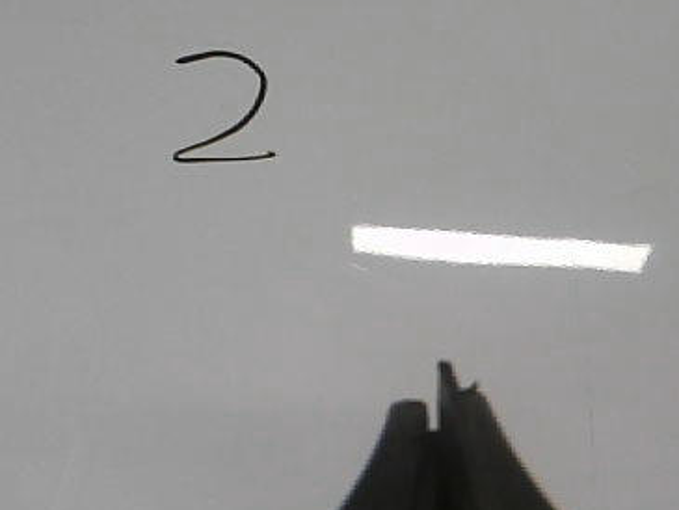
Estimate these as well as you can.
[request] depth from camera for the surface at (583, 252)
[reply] 36.1 cm
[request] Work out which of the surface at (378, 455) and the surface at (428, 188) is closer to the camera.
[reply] the surface at (378, 455)
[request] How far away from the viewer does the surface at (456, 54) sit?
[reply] 37.4 cm
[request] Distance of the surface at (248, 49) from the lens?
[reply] 38.2 cm
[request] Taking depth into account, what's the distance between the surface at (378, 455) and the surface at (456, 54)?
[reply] 29.8 cm
